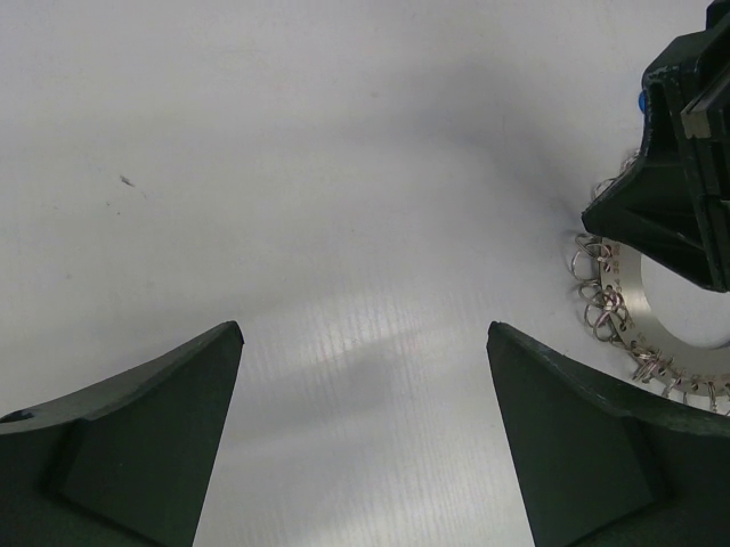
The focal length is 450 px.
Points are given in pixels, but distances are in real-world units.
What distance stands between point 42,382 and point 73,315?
0.030 m

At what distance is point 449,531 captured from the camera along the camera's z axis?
21.1 centimetres

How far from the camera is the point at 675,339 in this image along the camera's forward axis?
0.835 feet

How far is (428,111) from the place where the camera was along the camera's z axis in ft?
0.813

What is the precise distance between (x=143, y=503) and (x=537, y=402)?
8.8 cm

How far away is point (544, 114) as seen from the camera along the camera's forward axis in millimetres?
263

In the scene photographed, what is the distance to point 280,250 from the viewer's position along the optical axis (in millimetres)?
218

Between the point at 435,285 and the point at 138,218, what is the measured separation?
0.482 ft

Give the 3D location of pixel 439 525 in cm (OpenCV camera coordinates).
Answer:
(3.4, 11.6, 21.1)

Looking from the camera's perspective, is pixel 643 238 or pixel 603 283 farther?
pixel 603 283

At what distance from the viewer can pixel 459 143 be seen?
248mm

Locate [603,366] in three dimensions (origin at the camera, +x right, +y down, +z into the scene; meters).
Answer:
(0.129, 0.047, 0.243)

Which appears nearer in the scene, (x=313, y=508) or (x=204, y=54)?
(x=313, y=508)

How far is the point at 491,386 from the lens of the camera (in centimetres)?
22.8

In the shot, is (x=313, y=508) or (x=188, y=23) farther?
(x=188, y=23)

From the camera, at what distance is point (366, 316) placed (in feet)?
0.725

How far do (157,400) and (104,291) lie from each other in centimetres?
13.2

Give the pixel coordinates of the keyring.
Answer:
(626, 292)
